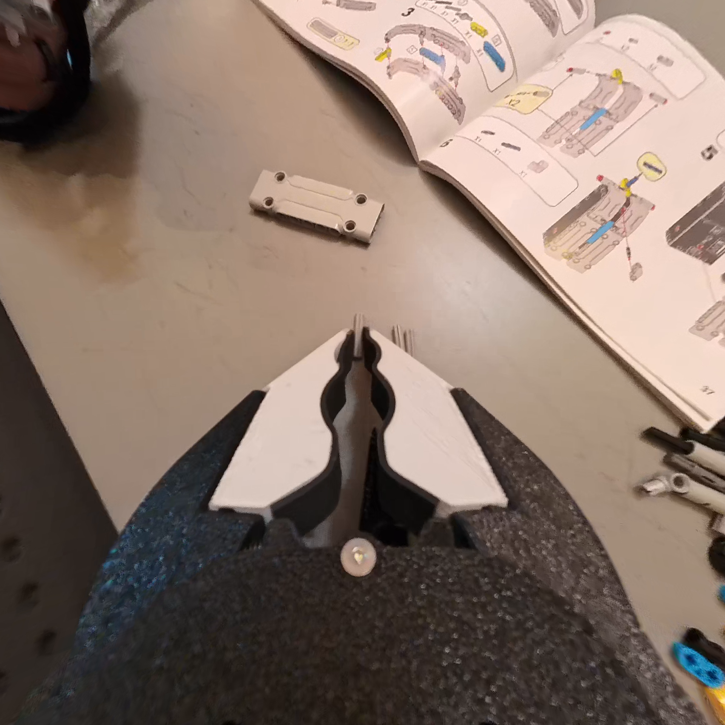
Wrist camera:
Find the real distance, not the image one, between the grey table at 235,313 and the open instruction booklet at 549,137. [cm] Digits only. 18.3
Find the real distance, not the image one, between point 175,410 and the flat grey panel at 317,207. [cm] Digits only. 13.0
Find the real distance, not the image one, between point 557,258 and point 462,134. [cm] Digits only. 8.5
